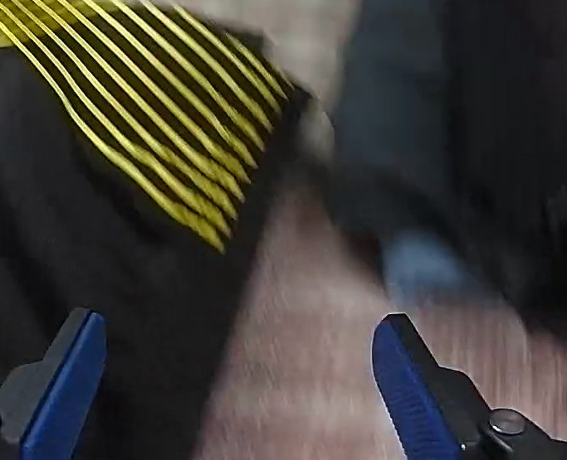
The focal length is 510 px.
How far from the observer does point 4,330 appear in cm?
14.6

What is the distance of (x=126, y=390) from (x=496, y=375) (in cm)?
13.1

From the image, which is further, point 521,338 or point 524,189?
point 521,338

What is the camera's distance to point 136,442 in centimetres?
14.0

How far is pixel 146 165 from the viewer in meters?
0.178

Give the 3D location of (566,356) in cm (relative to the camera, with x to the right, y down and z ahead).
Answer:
(11.7, 5.4, 18.3)

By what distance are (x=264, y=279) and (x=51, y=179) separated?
0.282 feet

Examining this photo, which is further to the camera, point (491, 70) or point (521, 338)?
point (521, 338)

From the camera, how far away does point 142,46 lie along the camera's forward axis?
19.4 cm

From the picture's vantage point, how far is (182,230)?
0.573 ft

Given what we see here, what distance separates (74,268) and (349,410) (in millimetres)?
104

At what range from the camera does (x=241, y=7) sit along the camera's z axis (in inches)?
9.58

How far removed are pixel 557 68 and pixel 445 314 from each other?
9.7 centimetres

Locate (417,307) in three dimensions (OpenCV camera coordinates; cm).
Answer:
(5.0, 2.9, 18.5)

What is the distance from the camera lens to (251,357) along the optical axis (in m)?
0.168

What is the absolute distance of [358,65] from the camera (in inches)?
7.21

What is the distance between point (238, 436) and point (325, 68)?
16.4 cm

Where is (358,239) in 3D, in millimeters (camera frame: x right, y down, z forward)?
(28, 4, 193)

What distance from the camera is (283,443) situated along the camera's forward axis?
157 millimetres

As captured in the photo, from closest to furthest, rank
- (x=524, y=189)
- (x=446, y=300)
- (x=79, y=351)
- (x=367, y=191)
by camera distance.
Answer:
1. (x=79, y=351)
2. (x=524, y=189)
3. (x=367, y=191)
4. (x=446, y=300)

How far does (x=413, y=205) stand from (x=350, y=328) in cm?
4.8

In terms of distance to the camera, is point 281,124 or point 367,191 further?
point 281,124

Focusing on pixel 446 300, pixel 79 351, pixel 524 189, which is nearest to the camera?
pixel 79 351
